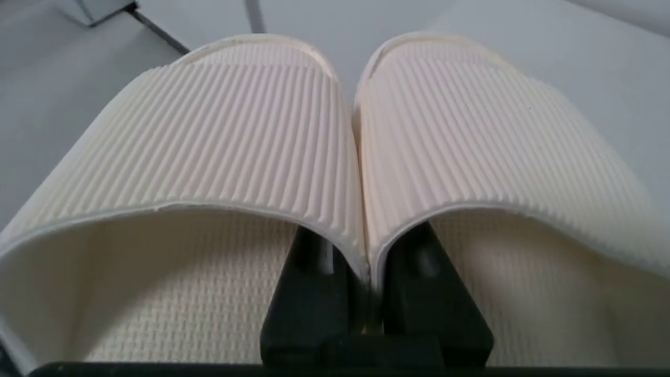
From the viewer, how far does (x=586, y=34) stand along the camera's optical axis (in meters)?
0.445

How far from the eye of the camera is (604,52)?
0.436 m

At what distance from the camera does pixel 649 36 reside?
409 millimetres

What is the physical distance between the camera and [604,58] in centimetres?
43.2

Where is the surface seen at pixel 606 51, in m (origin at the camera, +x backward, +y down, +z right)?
(-0.436, -0.174, 0.359)

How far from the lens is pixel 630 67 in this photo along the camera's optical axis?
1.382ft

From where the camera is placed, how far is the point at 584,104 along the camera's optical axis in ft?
1.291

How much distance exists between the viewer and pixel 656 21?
0.397 m

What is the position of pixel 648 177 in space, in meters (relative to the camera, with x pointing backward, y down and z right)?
(-0.335, -0.008, 0.318)

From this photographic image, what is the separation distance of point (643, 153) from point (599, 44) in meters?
0.177

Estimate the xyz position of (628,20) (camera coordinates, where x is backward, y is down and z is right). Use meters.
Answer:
(-0.412, -0.203, 0.366)

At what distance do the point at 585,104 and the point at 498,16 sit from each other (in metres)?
0.188

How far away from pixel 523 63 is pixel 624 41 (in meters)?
0.125

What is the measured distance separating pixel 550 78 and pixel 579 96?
41 mm

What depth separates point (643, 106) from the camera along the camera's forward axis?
0.389m

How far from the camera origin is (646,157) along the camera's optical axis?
349mm
